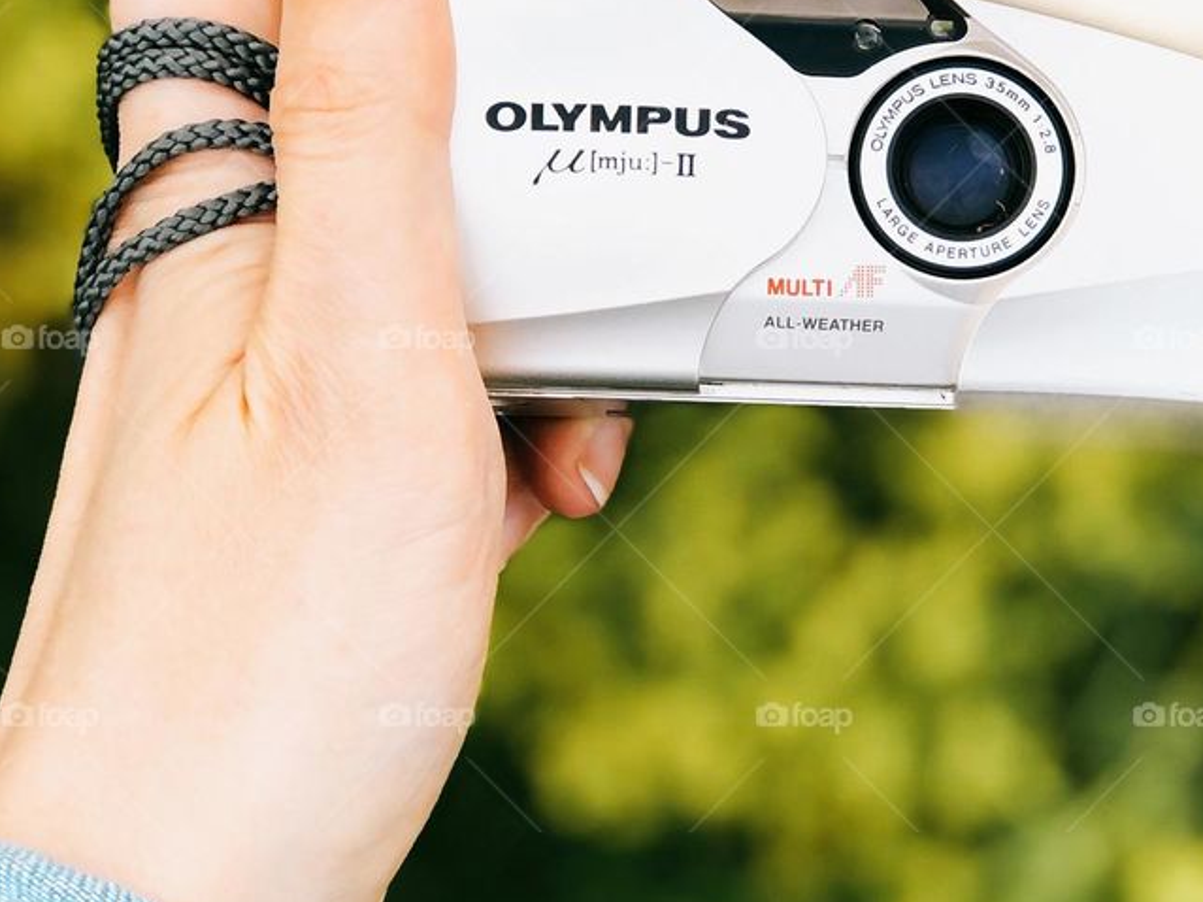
Measured point to point, the lens ring seen at [962, 168] and pixel [922, 134] are 6 millimetres apart.
The olympus camera seen at [860, 159] sits 331 millimetres from the camera.
distance from the black lens glass seen at [962, 167] to the olympus camera seen at [860, 159] is roughly 13 millimetres
